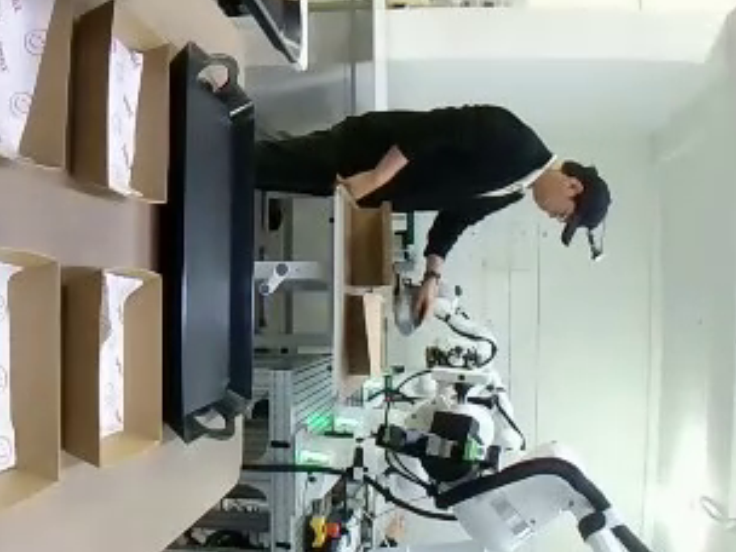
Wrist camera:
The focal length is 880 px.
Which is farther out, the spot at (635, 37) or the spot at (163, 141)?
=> The spot at (635, 37), by depth.
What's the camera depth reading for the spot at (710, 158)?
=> Roughly 4.21 m from the viewpoint.
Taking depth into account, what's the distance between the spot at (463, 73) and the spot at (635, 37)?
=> Roughly 0.94 m.
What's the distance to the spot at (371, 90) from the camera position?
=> I'd say 4.43 m.
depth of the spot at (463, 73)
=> 4.57 m from the camera.
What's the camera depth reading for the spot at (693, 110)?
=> Close to 4.41 m.
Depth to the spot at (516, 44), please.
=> Close to 4.47 m.
